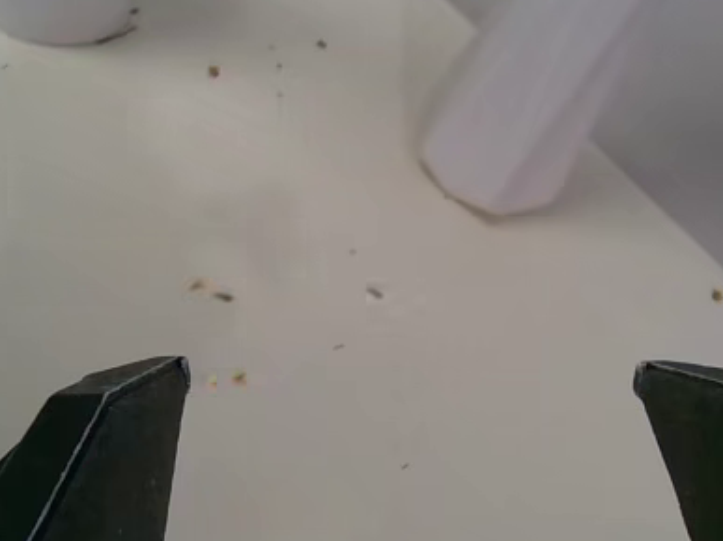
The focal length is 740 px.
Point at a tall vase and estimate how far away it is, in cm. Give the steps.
Location: (525, 92)
Edge pixels: (495, 14), (616, 77)
Apparent span = √((616 − 495)² + (77 − 14)²) = 136 px
Real span ≈ 5.6 cm
Depth = focal length × real span / apparent span = 740 × 5.6 / 136 = 30.5 cm
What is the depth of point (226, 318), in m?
0.288
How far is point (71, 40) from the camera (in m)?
0.324
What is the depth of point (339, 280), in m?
0.316
